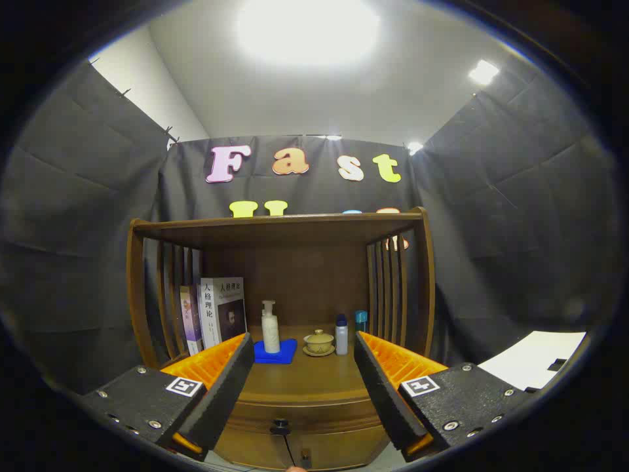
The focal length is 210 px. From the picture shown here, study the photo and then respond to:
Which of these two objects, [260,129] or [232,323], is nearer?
[232,323]

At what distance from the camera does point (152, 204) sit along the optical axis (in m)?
0.97

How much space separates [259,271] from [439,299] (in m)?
0.99

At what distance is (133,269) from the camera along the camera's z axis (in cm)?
28.3

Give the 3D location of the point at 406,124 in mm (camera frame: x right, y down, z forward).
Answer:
(1232, -1698, 2278)

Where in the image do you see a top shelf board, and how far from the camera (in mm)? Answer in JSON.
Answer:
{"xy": [278, 227], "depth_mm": 359}

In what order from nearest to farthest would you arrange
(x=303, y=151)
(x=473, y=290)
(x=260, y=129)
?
(x=473, y=290) → (x=303, y=151) → (x=260, y=129)

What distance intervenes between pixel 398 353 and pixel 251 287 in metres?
0.58

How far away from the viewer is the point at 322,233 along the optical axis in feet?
1.41

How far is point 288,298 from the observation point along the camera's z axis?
0.62 metres

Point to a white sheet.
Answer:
[533,364]

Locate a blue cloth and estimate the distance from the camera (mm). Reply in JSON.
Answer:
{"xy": [283, 354], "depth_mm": 472}

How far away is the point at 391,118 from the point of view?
2.22m

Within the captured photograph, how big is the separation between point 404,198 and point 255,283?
1.09 m

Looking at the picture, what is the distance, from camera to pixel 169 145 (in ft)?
3.64

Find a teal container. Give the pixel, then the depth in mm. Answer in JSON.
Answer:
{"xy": [360, 320], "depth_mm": 525}

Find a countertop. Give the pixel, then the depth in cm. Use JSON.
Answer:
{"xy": [304, 383], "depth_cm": 34.5}

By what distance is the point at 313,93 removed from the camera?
6.286 feet

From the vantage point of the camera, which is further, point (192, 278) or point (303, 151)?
point (303, 151)

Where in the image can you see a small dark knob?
[280,428]

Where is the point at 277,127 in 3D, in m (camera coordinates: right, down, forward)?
(-0.469, -1.665, 2.491)

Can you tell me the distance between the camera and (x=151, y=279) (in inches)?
31.75

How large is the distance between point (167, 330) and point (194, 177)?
1030 millimetres
